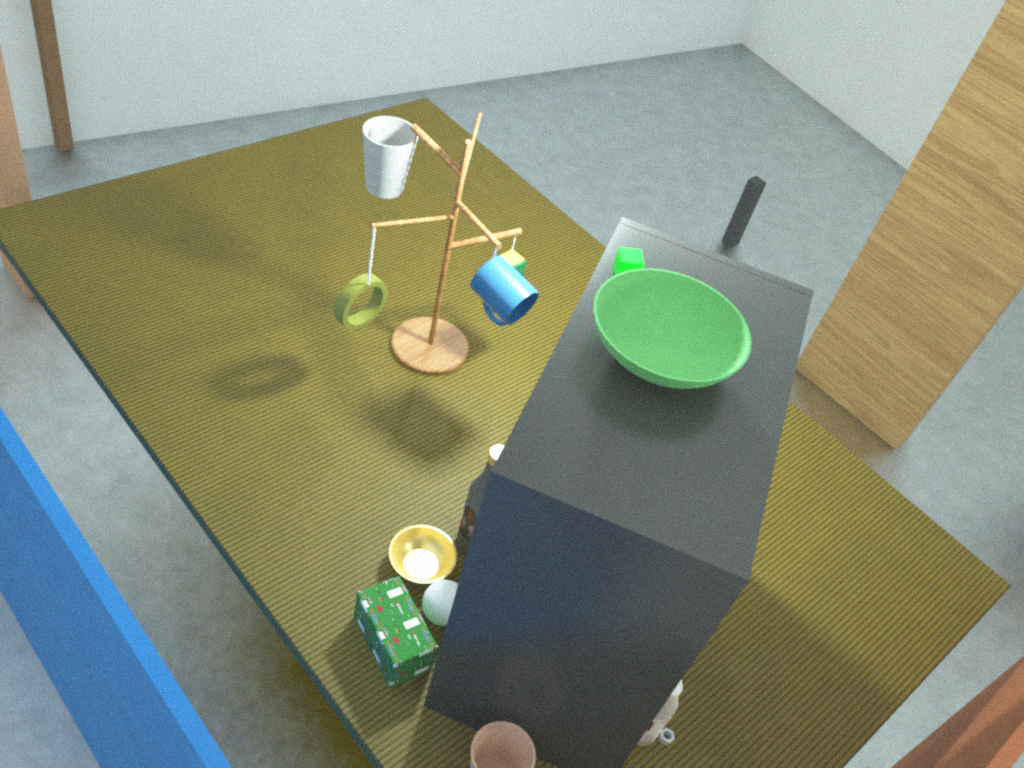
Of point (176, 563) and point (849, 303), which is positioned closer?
point (176, 563)

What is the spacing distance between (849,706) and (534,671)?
58.9 cm

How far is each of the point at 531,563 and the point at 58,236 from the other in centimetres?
129.4

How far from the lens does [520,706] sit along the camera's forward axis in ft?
4.098

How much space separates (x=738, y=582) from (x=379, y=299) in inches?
34.42

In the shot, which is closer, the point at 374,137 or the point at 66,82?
the point at 374,137

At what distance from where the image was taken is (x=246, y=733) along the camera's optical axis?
1949 millimetres

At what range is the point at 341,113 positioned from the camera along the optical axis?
11.689 feet

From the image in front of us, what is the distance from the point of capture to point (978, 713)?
1.615 metres

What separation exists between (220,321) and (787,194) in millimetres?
2654

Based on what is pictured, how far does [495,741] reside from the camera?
128.7 centimetres

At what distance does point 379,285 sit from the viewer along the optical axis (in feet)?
5.173

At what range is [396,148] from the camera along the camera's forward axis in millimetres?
1533

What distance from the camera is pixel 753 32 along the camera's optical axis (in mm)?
4576

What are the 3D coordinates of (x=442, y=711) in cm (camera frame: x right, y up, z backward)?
(-9.7, -45.5, -133.4)

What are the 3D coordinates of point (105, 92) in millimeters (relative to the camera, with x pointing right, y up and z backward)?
(-1307, 937, -3088)

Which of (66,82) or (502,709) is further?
(66,82)
